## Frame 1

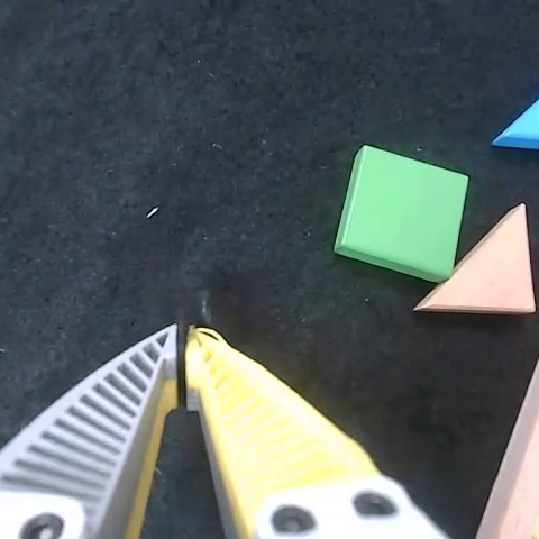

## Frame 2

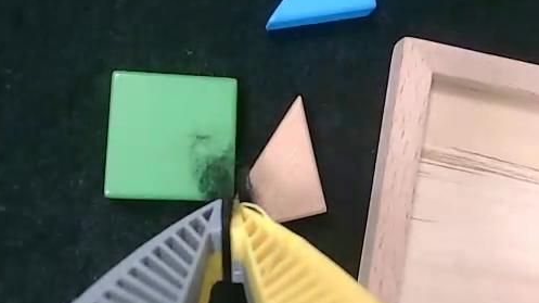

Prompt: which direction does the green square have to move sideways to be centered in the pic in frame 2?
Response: Right

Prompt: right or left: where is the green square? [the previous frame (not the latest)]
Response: Right

